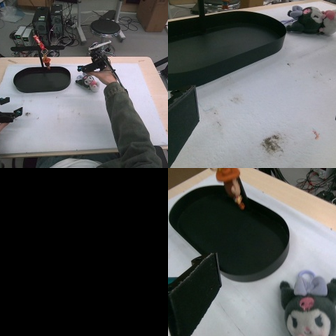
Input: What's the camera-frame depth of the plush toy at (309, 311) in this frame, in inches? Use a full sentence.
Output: The camera is separated from the plush toy at (309, 311) by 6.5 inches.
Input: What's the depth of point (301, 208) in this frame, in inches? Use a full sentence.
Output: The camera is separated from point (301, 208) by 14.0 inches.
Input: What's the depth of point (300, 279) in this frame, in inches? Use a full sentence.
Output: The camera is separated from point (300, 279) by 7.9 inches.
